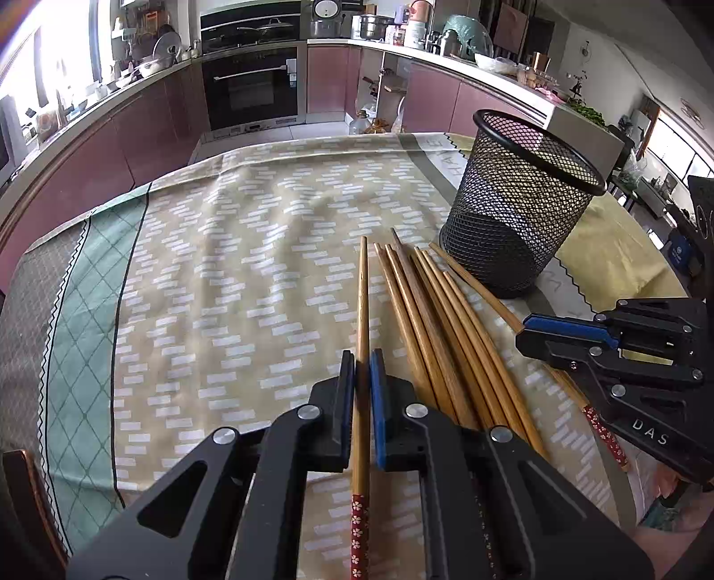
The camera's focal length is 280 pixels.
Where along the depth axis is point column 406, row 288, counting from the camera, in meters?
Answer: 0.159 m.
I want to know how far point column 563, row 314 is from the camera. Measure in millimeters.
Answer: 164 mm.
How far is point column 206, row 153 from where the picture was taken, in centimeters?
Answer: 170.5 cm.
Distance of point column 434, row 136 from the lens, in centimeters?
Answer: 29.6 cm.
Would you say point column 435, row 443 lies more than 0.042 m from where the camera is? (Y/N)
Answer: Y.
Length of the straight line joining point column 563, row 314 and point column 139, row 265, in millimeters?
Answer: 321 mm.
